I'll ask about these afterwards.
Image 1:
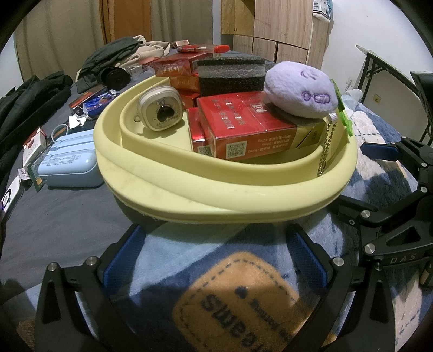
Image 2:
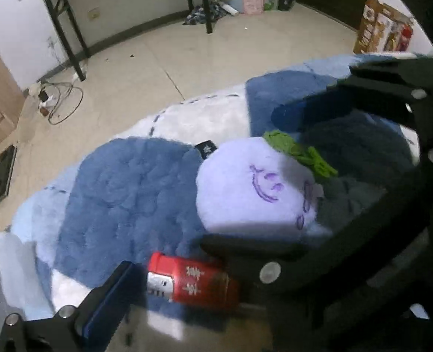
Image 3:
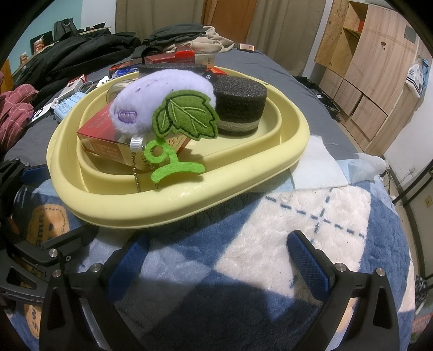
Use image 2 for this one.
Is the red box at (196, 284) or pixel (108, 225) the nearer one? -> The red box at (196, 284)
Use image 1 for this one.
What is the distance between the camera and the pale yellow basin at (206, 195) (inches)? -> Approx. 2.5 in
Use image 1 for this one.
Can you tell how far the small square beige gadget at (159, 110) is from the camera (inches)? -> Approx. 5.0 in
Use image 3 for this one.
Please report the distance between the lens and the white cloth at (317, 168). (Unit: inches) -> Approx. 5.7 in
